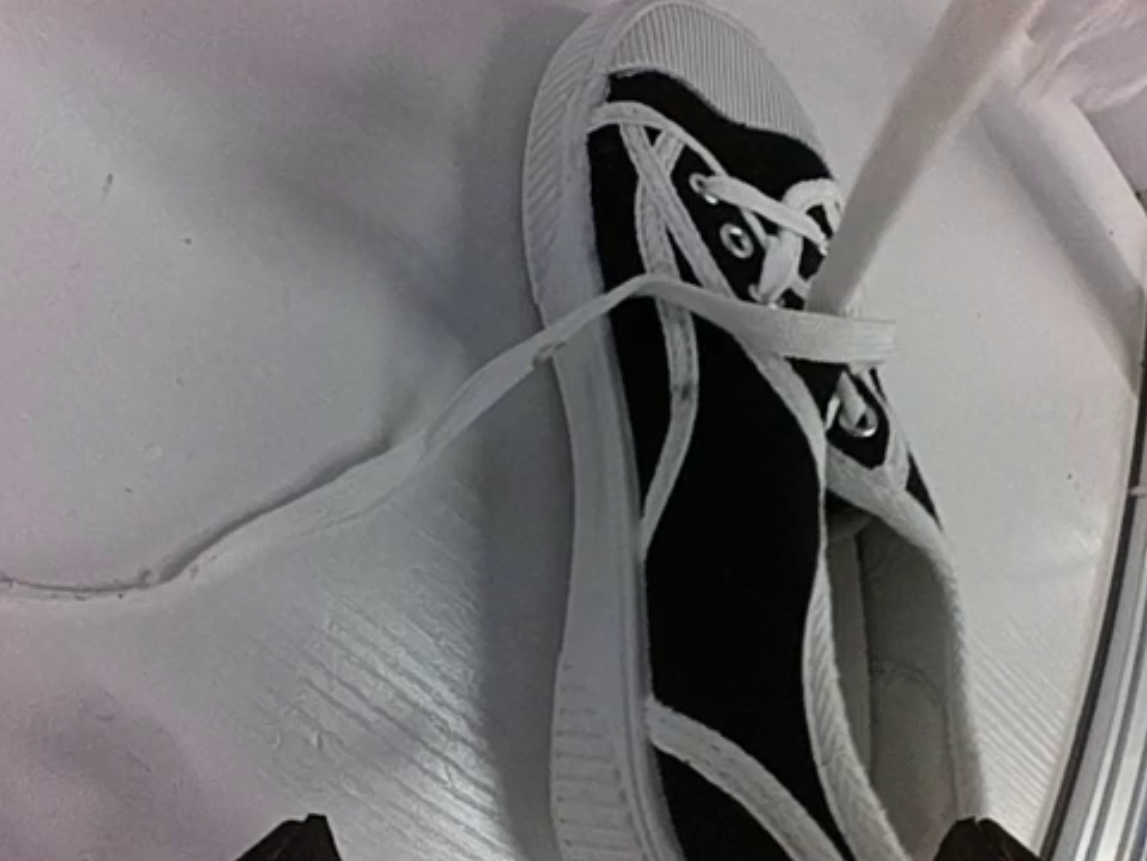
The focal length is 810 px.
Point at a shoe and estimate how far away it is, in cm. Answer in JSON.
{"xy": [766, 757], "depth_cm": 12.5}
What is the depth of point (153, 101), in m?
0.154
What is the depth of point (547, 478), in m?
0.192
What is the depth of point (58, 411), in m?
0.133
